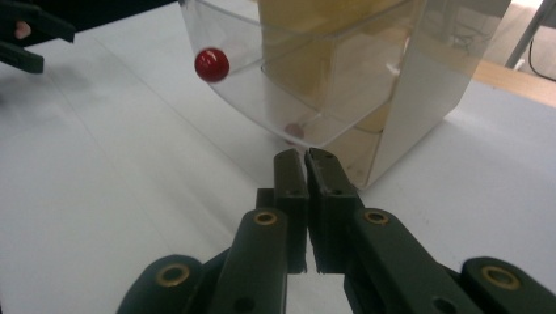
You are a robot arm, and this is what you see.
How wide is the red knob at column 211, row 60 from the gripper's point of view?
Close to 1.6 centimetres.

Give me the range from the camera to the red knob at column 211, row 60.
About 13.7 centimetres from the camera.

